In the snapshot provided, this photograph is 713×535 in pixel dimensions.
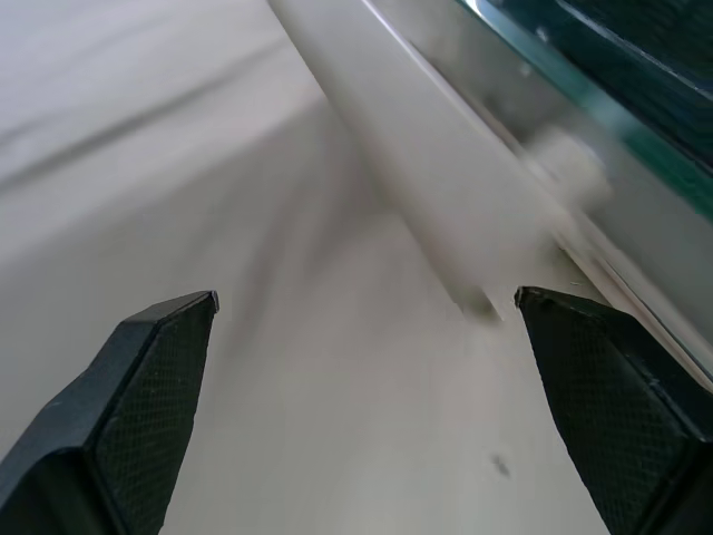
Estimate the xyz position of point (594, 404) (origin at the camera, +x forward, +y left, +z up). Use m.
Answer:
(0.073, -0.041, -0.023)

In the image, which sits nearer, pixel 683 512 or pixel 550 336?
pixel 683 512

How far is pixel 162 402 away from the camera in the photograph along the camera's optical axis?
0.072m

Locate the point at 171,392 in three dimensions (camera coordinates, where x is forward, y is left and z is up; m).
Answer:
(0.076, 0.031, -0.022)

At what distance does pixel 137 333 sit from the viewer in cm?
7.2

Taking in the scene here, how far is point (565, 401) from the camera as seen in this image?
3.26 inches

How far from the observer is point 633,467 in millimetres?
64

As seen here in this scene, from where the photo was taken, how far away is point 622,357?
6.7cm

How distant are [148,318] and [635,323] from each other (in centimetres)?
8.4

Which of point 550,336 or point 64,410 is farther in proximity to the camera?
point 550,336

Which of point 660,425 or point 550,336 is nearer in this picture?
point 660,425

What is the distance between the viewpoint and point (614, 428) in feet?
0.223

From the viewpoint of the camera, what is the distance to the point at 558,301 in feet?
0.286

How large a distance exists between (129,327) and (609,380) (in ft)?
0.260

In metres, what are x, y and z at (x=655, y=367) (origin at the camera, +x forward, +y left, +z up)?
(0.065, -0.046, -0.015)

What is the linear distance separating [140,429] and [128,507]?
0.035 feet

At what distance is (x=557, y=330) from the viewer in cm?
8.6

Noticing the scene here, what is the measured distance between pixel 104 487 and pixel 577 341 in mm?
78

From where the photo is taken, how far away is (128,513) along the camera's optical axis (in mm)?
62
